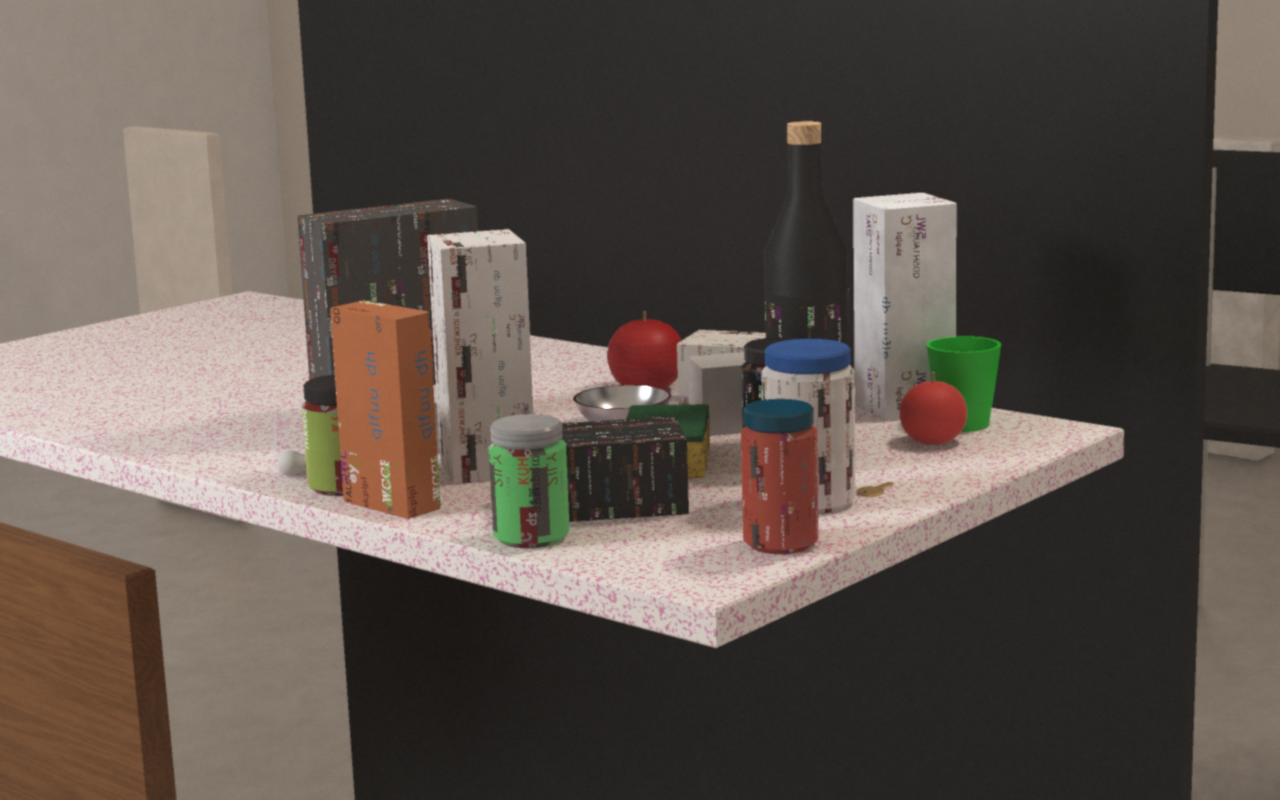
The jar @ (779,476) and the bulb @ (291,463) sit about 1.7 feet from each other.
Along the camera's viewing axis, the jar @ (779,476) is 5.3 feet out.
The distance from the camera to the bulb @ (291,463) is 6.2 feet.
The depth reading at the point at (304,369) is 7.6 feet.
